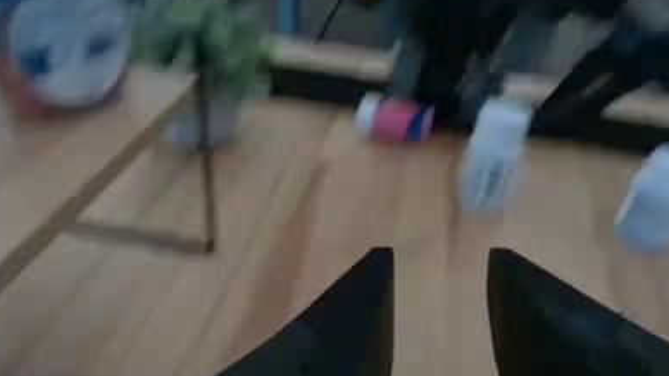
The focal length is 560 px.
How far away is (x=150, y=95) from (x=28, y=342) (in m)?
0.177

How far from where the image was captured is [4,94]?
29.8 cm

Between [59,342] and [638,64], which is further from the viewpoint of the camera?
[59,342]

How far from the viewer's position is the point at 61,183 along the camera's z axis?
10.41 inches

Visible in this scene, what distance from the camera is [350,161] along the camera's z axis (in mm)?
573

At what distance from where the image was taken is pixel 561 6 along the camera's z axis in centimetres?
31.1

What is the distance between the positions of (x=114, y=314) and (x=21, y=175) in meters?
0.157

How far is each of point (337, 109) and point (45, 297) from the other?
369mm

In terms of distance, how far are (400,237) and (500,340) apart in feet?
1.271

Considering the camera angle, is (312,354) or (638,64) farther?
(638,64)

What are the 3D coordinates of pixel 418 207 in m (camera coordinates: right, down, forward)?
(0.078, 0.018, 0.513)

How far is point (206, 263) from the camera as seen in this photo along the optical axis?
1.444 feet

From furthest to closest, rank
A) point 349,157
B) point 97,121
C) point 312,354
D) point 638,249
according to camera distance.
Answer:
point 349,157 → point 638,249 → point 97,121 → point 312,354

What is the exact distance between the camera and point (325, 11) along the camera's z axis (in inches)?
131.15

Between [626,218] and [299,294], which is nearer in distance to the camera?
[299,294]

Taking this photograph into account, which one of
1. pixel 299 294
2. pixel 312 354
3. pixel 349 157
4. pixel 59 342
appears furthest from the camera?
pixel 349 157

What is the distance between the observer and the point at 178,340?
1.242ft

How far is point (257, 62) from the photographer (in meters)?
0.545

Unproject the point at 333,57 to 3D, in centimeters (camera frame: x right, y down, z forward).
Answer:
(0.1, -17.8, 76.9)

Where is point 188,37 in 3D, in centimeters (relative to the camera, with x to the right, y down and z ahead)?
(-12.6, -13.2, 50.3)

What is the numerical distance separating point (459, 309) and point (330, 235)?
126mm

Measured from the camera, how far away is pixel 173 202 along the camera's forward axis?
1.646ft

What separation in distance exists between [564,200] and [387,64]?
1.082 ft
